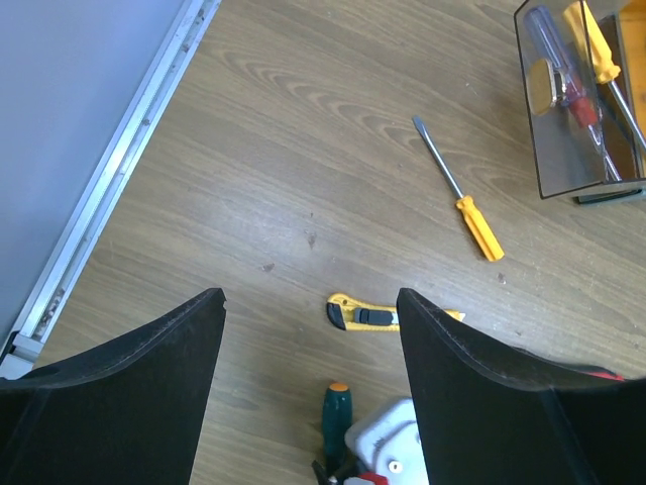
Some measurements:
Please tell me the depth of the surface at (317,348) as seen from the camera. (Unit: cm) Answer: 36.4 centimetres
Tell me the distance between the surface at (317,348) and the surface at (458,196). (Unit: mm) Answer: 200 millimetres
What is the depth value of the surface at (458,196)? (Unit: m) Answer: 0.388 metres
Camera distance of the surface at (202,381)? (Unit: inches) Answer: 4.9 inches
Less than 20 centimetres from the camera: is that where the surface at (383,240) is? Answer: no
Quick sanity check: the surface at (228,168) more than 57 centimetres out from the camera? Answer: no
